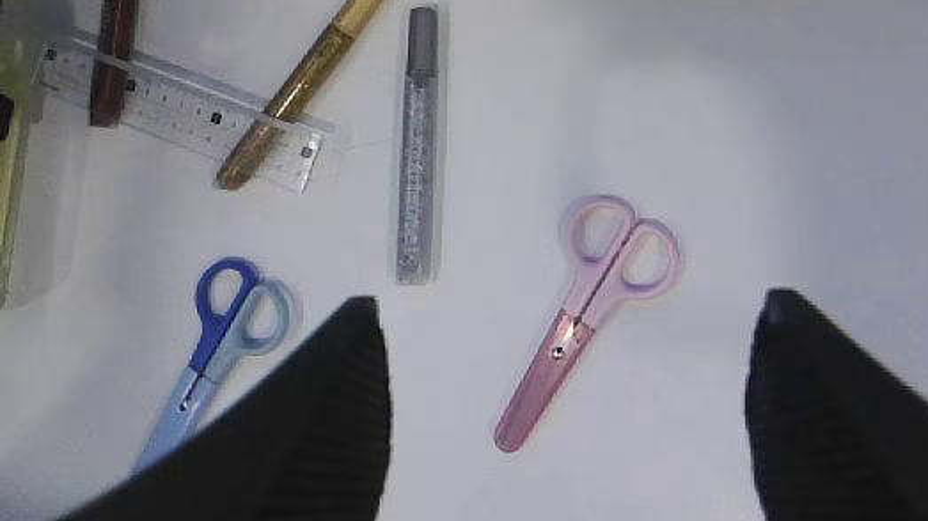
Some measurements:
**Question:** In gripper-forward terms, how far away is the pink scissors at (595,314) from the tips in cm?
**Answer:** Close to 22cm.

**Question:** In the photo, does the pink scissors at (595,314) appear to the left of the hand? (yes/no)
**Answer:** no

